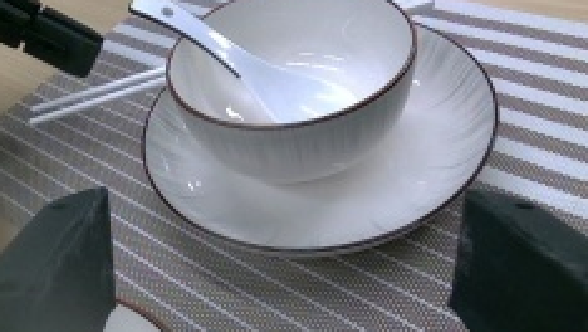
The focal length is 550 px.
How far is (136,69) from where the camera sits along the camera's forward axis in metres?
0.394

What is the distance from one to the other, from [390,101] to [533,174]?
97 millimetres

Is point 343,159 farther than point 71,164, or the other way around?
point 71,164

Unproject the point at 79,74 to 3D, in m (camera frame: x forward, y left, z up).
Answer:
(0.320, 0.130, 0.056)

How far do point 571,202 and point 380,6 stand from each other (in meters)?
0.128

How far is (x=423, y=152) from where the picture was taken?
28.9 cm

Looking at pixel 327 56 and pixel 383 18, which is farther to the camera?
pixel 327 56

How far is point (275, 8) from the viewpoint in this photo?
29.7cm

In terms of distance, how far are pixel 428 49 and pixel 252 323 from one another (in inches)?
7.12

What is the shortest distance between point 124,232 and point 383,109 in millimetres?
151

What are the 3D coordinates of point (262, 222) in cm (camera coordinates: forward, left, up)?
(26.8, 1.6, -2.8)

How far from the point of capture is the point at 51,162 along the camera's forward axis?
334 millimetres

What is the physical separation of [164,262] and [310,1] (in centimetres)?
15.7

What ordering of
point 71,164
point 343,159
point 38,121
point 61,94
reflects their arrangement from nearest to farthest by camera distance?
point 343,159, point 71,164, point 38,121, point 61,94

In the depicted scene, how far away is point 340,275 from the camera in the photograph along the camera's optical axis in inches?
9.94

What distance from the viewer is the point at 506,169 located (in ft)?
0.934

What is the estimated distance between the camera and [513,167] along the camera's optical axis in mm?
286

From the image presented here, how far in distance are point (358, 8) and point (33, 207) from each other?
0.214m

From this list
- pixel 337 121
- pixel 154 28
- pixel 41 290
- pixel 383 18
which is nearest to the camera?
pixel 41 290

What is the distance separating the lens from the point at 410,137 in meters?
0.299

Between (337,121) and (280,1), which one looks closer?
(337,121)

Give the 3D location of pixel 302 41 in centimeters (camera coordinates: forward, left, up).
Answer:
(29.8, -0.4, 6.7)

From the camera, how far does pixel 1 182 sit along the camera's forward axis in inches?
12.90
